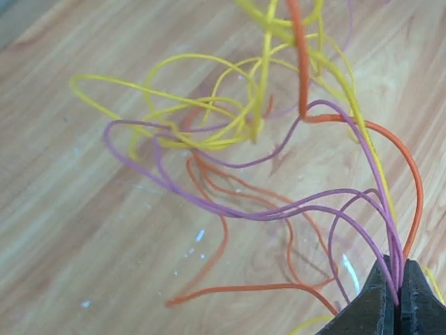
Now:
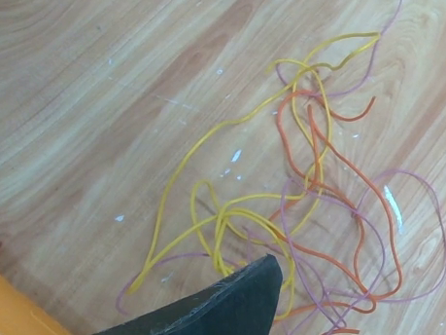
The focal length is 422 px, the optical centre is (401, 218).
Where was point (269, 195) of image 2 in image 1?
[232, 270]
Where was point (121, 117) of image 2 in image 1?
[88, 205]
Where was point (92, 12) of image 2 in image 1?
[59, 104]
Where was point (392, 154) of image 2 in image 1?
[350, 223]
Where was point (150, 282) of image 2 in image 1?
out of view
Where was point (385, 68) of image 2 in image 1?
[344, 140]
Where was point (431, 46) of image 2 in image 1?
[389, 115]
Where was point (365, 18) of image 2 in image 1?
[326, 91]
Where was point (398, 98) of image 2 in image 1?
[357, 168]
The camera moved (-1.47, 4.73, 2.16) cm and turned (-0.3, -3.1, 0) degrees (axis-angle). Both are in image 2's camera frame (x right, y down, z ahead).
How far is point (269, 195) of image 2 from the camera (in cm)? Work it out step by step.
In image 1: (232, 270)
Lens distortion: small
Without the rotation = (232, 270) rotated by (0.3, 3.1, 0) degrees = (258, 267)
Shift in y = 267 - 195 = 72 px
Pixels from centre = 267 - 218 = 49 px
Depth = (focal length × move down - pixels from centre × move ahead) / shift = (422 × 4.73 - 49 × 2.16) / 72 = (1996.06 - 105.84) / 72 = 1890.22 / 72 = 26.3 cm
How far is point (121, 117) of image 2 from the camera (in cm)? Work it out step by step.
In image 1: (88, 205)
Lens distortion: too large to triangulate
Depth by eye ≈ 23.1 cm
